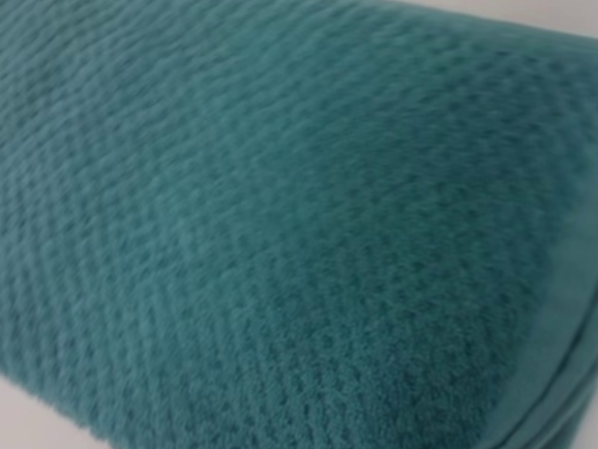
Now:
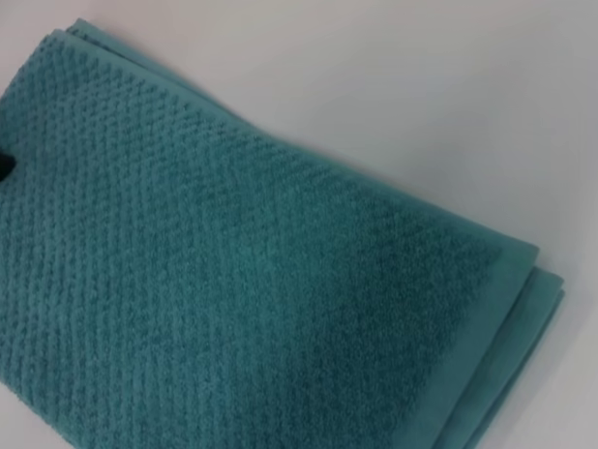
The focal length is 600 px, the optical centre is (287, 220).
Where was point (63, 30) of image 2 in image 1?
out of view
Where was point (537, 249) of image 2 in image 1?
out of view
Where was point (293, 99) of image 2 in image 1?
out of view
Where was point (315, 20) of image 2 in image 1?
out of view
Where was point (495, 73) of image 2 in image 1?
out of view
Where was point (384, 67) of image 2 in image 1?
out of view
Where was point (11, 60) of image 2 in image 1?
out of view
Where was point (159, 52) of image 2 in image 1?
out of view
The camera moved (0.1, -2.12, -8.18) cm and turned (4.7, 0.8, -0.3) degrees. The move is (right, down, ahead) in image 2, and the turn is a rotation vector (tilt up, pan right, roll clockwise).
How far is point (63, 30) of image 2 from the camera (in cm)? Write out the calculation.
Same point in image 1: out of view, so can't triangulate
Depth ≈ 33.3 cm
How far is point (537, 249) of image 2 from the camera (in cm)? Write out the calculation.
Same point in image 1: out of view, so can't triangulate
Depth ≈ 27.0 cm
